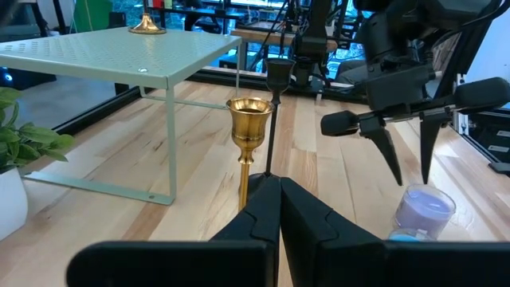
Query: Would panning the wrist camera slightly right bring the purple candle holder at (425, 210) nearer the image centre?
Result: yes
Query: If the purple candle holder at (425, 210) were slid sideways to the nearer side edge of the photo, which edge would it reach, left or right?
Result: right
